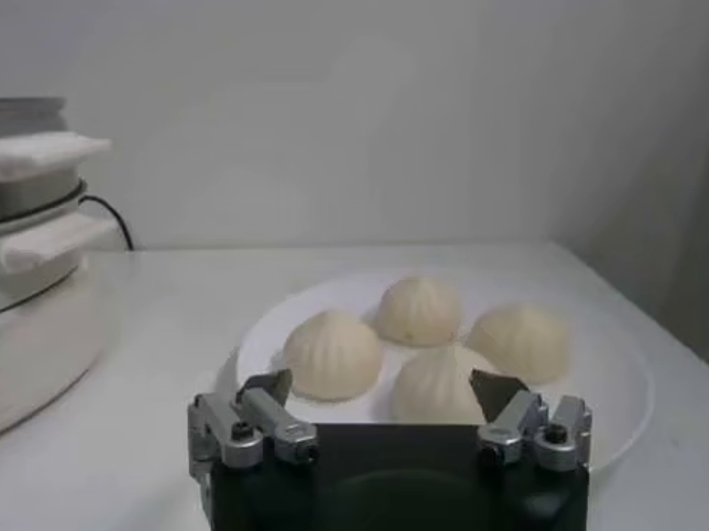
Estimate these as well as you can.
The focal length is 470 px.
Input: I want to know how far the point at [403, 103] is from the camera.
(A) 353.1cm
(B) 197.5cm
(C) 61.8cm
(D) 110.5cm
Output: C
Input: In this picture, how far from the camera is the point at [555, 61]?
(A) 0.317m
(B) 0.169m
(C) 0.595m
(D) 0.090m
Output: C
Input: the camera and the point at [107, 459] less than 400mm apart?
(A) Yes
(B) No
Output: A
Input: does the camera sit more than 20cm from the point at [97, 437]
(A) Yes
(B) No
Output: A
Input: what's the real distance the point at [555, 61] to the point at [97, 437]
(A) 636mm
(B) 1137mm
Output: A
